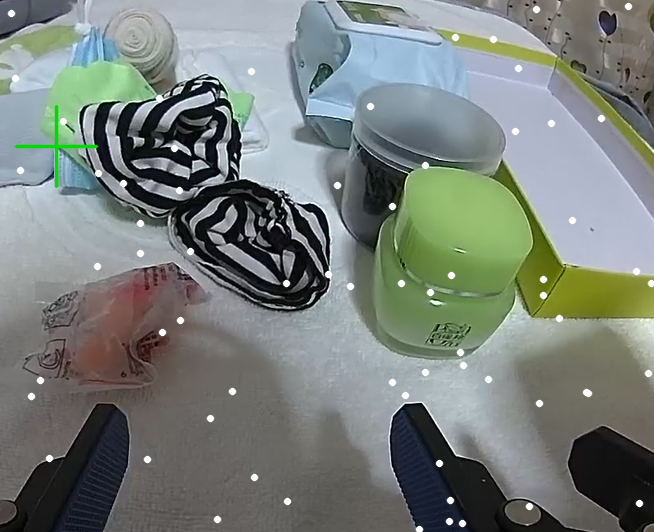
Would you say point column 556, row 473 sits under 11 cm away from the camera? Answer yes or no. no
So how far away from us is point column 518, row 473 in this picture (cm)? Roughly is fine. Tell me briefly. 16 cm, roughly.
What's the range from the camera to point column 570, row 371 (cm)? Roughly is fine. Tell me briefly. Roughly 20 cm from the viewpoint.
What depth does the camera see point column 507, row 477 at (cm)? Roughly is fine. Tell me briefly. Depth: 16 cm.
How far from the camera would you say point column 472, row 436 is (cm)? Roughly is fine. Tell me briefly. About 17 cm.
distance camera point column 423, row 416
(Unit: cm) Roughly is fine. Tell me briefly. The camera is 11 cm from point column 423, row 416.
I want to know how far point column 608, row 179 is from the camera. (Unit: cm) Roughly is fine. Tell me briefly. Depth: 32 cm.
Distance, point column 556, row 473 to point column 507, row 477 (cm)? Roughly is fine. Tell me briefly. Looks like 2 cm.
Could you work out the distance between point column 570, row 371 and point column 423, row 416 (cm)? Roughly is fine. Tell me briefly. ~13 cm
